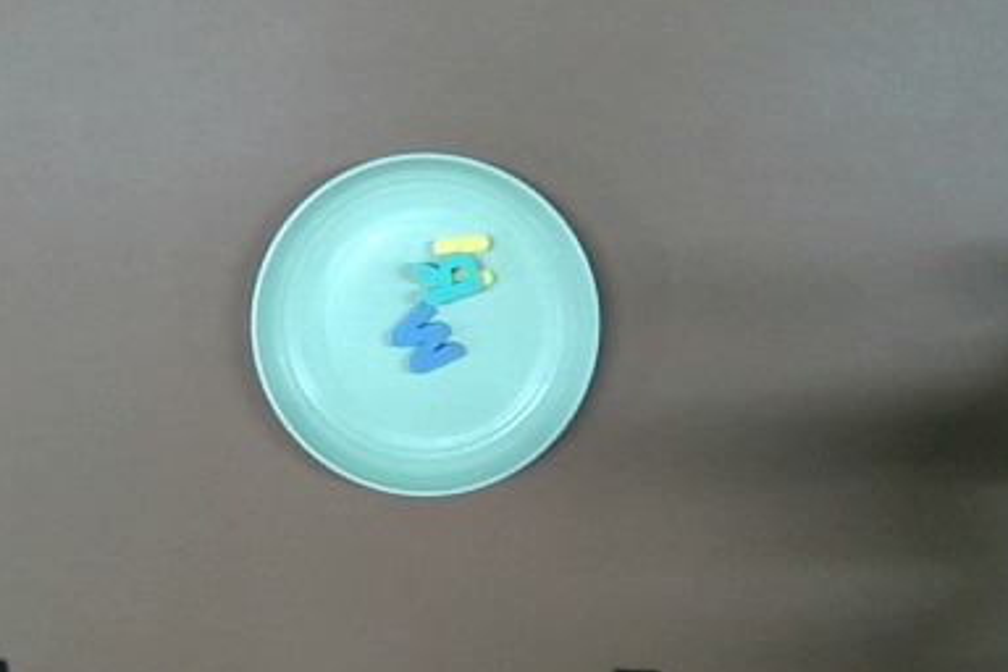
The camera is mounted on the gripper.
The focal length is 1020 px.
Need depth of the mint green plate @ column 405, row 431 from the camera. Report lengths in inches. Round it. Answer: The depth is 24 inches.
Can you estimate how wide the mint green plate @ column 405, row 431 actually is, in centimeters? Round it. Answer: roughly 20 centimeters
